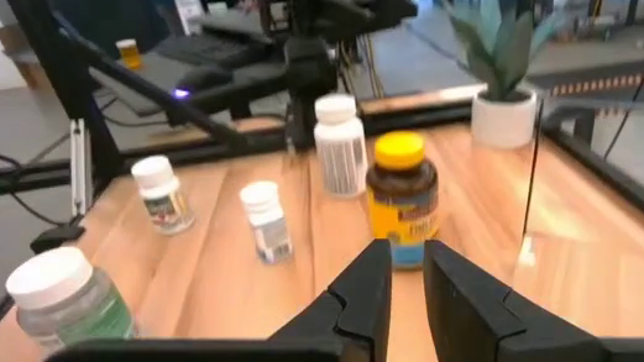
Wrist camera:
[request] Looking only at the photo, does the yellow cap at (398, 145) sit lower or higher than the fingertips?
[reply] Higher
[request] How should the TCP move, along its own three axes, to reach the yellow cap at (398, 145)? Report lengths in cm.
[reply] Right: 1.2 cm, down: 4.1 cm, forward: 26.8 cm
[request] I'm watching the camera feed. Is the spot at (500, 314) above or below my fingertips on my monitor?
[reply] Below
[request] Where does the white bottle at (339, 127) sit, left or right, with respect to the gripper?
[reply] Left
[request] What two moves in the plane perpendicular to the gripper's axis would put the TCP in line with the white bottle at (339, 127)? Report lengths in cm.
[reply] Left: 5.4 cm, down: 5.3 cm
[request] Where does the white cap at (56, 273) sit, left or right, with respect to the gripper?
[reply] Left
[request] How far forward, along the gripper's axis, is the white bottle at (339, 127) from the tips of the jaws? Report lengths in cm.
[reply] 40.1 cm
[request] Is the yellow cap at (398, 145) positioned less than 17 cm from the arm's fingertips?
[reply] No
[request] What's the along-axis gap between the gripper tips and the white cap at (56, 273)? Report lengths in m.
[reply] 0.157 m
